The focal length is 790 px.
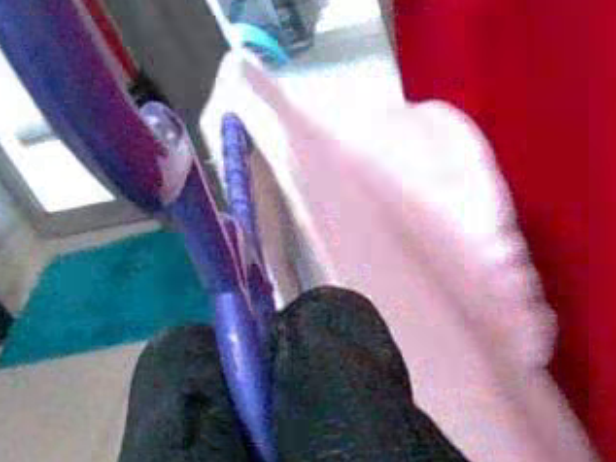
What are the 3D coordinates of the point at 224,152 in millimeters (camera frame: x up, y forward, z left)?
(13, 127, 14)

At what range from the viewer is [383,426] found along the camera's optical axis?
0.212ft

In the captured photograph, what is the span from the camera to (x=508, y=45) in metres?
0.320

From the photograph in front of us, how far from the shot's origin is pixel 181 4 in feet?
3.569

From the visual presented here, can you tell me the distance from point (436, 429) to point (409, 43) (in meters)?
0.325

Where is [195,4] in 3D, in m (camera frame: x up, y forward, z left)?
(0.310, 1.086, 0.156)

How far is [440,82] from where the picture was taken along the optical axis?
362 mm

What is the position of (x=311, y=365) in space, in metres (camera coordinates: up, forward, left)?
(-0.012, 0.071, 0.000)

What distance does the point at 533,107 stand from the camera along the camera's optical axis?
31.9 centimetres

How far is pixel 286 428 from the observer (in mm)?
67

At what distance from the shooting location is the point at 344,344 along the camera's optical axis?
0.245 ft

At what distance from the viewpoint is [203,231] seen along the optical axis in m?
0.072

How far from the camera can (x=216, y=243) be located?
0.075m

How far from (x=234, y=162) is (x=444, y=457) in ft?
0.230

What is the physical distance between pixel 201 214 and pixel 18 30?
0.024m
